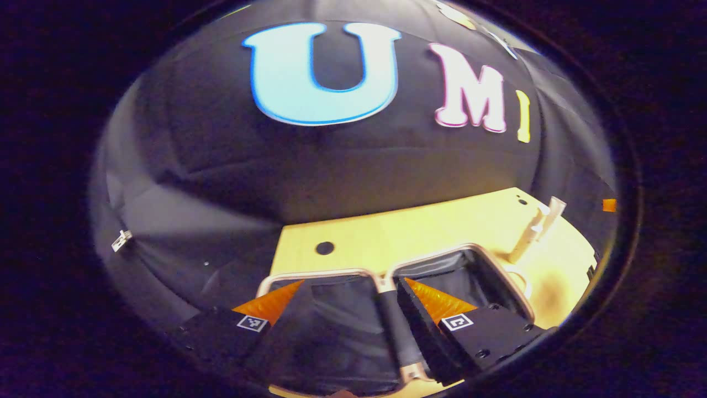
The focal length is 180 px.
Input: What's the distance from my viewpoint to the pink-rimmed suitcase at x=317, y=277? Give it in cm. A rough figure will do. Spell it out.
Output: Thirty centimetres
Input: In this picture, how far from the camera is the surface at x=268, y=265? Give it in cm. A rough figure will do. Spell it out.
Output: Fifty-six centimetres
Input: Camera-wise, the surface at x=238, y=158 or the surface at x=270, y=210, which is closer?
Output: The surface at x=238, y=158
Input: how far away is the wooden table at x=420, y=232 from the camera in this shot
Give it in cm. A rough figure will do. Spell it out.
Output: Forty-seven centimetres
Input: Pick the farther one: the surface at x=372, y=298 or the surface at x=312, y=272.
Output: The surface at x=312, y=272
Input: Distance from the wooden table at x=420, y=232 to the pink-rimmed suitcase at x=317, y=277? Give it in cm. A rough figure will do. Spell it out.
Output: Thirty-one centimetres
